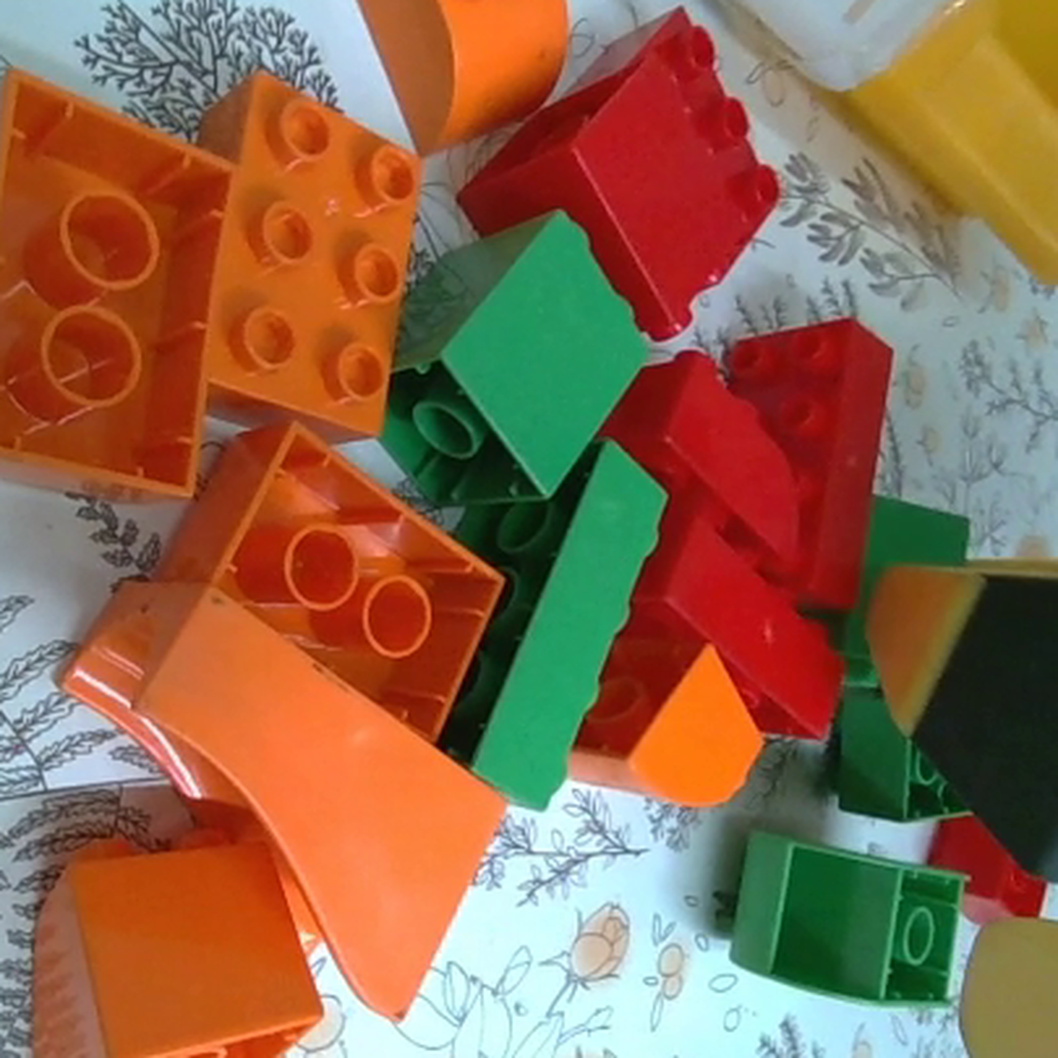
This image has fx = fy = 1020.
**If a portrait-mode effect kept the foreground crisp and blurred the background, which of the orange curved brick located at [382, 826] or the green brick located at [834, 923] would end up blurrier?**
The green brick.

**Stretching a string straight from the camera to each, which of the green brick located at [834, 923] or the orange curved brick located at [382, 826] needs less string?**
The orange curved brick.

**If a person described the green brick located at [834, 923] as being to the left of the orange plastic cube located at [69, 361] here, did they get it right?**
No.

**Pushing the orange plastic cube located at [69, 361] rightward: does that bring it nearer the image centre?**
Yes.

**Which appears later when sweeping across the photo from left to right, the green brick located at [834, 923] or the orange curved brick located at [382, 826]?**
The green brick.

